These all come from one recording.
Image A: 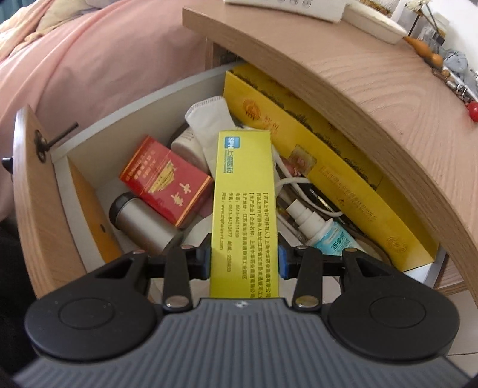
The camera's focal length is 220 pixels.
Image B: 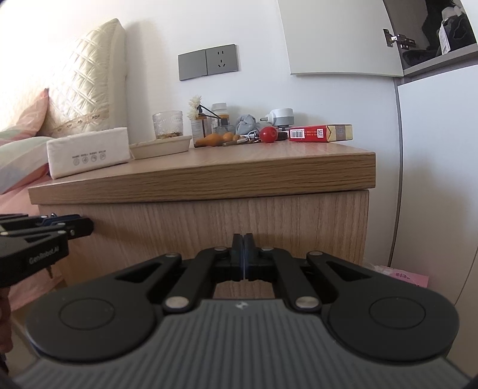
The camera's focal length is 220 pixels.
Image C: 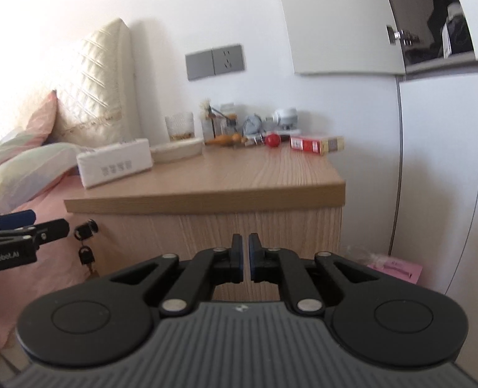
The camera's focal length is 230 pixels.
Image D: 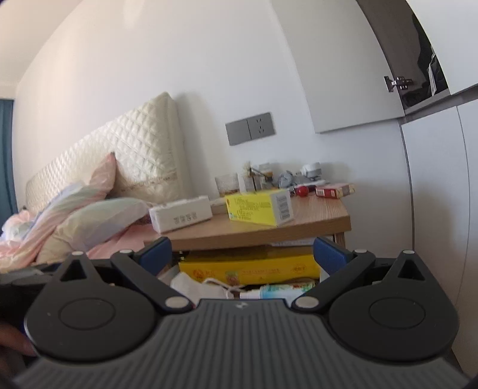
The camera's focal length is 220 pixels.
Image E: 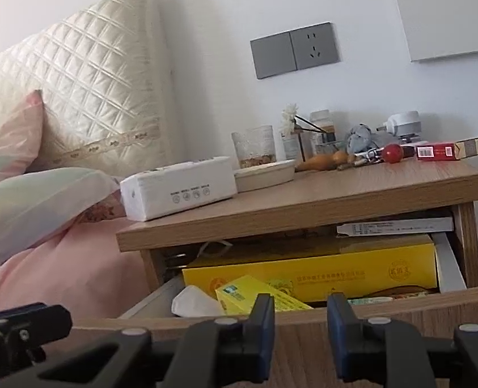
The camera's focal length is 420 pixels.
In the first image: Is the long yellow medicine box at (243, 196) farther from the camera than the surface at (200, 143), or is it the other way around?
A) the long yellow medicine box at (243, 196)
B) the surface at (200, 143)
B
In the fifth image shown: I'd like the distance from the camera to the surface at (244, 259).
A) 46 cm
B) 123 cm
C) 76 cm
A
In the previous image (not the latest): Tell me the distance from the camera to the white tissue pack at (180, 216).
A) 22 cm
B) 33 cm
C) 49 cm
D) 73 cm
C
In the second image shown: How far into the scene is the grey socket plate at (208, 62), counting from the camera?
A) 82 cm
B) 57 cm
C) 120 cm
B
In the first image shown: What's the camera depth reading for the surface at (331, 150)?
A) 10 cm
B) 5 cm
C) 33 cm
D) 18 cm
D
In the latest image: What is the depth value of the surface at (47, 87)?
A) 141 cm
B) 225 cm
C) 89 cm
C
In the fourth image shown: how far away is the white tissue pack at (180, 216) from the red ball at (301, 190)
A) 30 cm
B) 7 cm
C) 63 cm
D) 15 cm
A
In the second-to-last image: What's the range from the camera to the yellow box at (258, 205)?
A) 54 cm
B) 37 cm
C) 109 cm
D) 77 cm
B
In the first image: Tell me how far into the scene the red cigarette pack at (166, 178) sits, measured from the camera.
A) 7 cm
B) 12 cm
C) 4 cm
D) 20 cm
D
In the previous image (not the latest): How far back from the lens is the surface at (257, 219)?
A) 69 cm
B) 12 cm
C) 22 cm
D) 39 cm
D
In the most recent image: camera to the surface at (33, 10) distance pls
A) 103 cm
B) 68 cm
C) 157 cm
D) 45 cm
A
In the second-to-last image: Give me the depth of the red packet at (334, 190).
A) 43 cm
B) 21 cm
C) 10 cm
A
